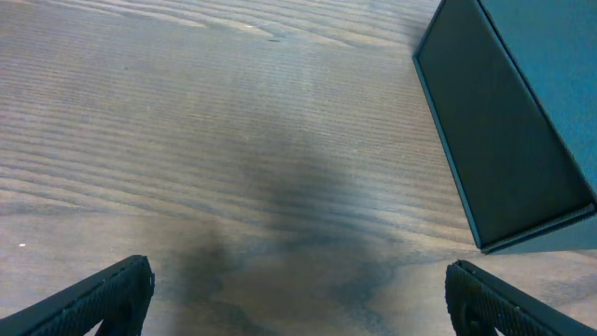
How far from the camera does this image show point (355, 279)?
178 millimetres

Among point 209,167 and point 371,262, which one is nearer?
point 371,262

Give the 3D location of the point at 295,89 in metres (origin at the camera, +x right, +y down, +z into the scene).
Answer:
(-0.005, -0.065, 0.247)

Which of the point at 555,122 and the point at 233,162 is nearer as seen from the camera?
the point at 555,122

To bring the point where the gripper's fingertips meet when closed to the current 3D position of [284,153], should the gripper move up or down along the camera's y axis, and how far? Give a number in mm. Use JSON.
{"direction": "up", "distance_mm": 45}

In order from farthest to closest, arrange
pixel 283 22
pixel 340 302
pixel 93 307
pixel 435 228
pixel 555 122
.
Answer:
pixel 283 22 → pixel 435 228 → pixel 340 302 → pixel 555 122 → pixel 93 307

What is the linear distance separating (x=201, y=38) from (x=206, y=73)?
43 millimetres

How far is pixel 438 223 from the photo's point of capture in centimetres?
20.1

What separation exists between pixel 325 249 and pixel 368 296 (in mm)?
36

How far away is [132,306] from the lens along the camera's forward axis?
0.086 m

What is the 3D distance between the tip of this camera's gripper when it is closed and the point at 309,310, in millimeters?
86

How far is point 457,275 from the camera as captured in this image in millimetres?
90

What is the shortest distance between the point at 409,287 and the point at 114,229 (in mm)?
179

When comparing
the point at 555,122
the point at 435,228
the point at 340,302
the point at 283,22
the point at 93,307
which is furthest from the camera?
the point at 283,22

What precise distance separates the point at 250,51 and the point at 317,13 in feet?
0.287

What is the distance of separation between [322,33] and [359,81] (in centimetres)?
6.7

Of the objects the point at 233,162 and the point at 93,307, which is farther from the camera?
the point at 233,162

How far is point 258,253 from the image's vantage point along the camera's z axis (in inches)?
7.10

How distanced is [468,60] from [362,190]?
0.369 feet

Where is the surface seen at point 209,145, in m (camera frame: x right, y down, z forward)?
(-0.065, -0.017, 0.213)

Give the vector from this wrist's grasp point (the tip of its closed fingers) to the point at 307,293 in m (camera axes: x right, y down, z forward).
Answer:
(0.004, 0.037, 0.077)

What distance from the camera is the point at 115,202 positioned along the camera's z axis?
0.187 meters

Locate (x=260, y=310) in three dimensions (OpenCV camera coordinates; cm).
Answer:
(-2.2, 7.8, 16.6)

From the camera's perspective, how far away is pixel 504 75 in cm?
17.1

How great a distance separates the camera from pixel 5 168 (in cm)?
19.1

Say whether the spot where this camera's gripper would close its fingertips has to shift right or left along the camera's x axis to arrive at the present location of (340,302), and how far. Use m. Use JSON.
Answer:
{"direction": "right", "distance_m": 0.023}

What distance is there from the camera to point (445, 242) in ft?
0.639
